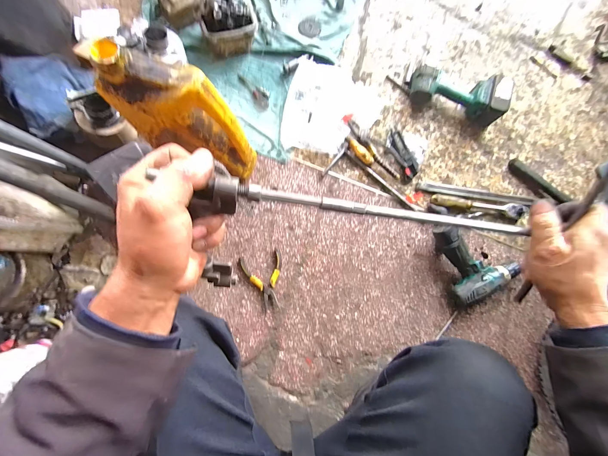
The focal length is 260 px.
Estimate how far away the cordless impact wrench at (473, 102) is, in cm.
70.7
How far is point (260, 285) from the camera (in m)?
0.620
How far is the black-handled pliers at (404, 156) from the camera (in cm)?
69.6
